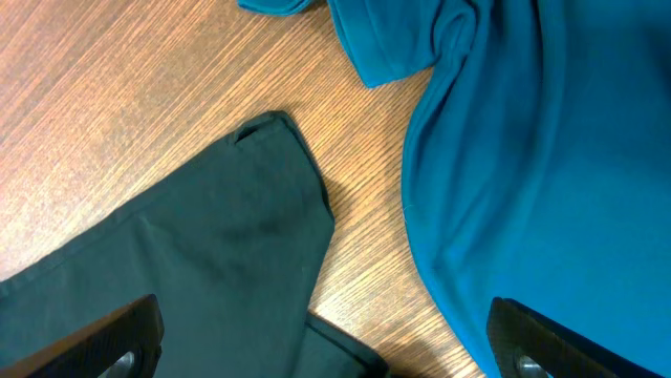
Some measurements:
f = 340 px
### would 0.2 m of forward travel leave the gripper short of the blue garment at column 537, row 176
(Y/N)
N.

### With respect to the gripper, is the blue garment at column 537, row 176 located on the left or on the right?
Right.

